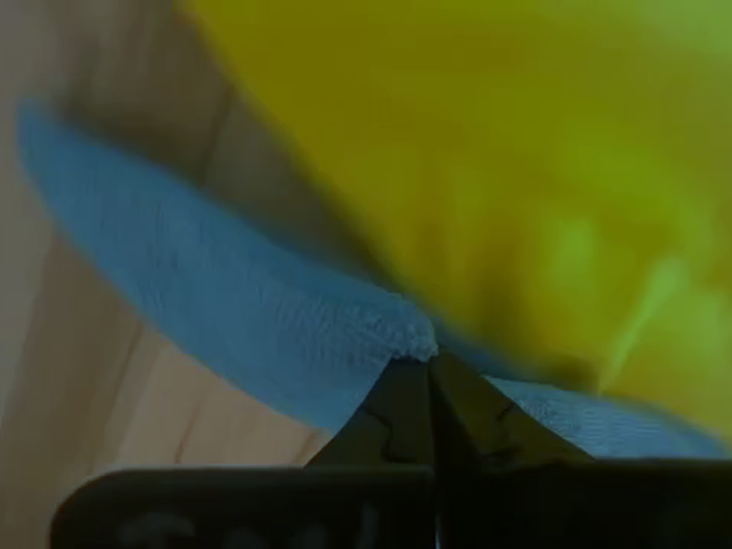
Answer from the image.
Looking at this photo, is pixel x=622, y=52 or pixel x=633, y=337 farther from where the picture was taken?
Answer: Pixel x=633, y=337.
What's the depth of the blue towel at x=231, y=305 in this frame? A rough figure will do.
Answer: 0.15 metres.
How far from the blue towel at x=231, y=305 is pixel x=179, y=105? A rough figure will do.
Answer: 0.06 metres.
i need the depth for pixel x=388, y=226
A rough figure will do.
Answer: 0.15 metres.
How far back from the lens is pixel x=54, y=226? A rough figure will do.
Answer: 0.15 metres.
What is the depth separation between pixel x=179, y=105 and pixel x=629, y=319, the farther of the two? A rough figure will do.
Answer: 0.03 metres.
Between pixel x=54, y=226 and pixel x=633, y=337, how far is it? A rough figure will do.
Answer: 0.20 metres.
